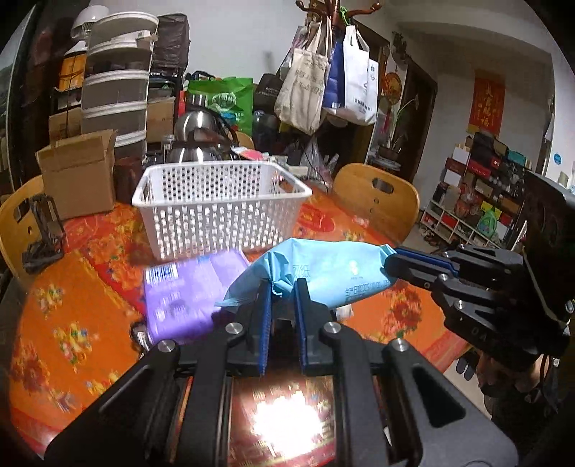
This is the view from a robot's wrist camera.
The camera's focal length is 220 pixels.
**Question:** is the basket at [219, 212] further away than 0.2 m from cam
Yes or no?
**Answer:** Yes

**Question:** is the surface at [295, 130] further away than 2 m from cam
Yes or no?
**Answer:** No

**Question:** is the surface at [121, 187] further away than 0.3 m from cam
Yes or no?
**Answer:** Yes

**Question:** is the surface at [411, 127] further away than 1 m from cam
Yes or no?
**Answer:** Yes

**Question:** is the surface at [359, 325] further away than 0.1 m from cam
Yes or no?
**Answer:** Yes

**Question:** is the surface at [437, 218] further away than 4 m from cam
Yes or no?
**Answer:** No

